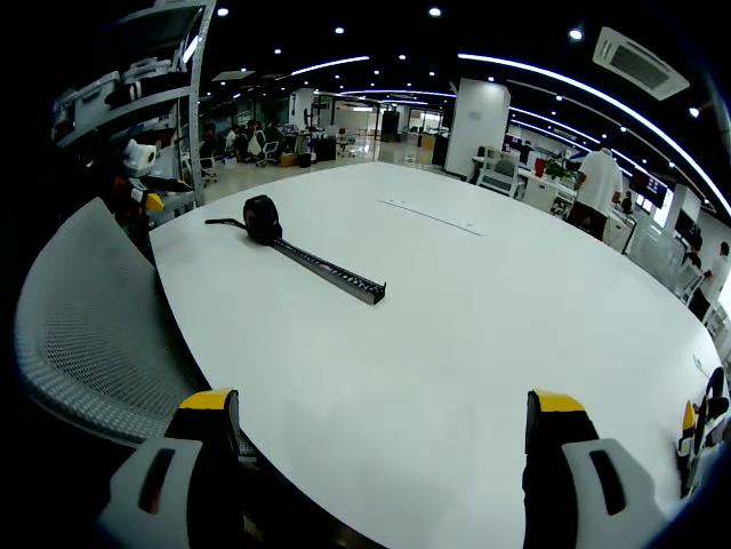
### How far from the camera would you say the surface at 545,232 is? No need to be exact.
69 centimeters

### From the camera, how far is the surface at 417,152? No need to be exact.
550 centimeters

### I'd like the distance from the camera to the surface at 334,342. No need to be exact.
27 centimeters

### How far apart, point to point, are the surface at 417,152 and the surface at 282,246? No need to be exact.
614 centimeters

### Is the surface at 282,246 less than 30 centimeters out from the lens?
No

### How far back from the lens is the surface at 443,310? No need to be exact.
33 centimeters

